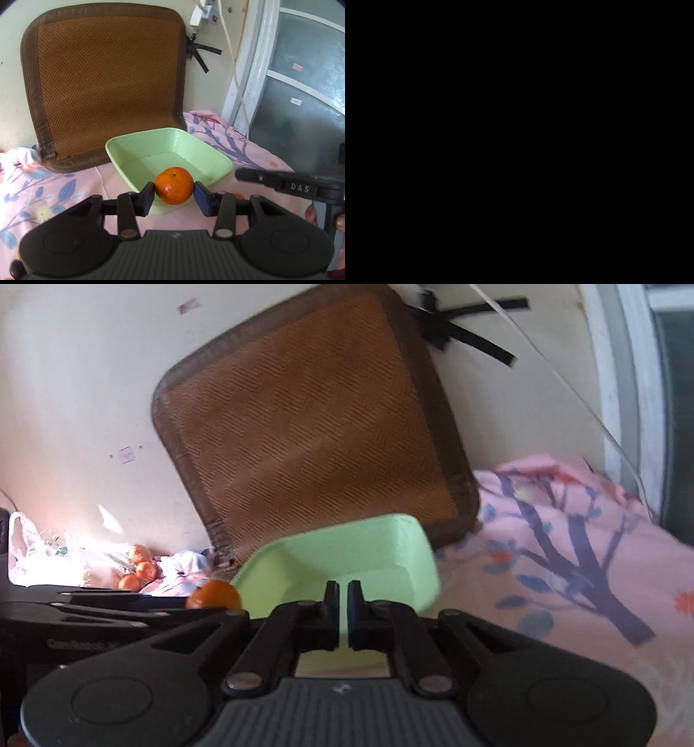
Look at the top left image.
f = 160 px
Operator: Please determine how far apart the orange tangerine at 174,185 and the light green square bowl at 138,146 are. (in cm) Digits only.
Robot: 18.1
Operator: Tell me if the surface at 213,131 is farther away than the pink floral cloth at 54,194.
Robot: yep
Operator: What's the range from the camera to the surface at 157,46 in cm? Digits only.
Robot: 30.6
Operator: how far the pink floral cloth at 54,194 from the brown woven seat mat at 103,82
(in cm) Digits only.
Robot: 22.9
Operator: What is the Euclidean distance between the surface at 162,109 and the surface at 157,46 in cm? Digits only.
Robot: 16.1
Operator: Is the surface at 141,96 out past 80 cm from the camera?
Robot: nope
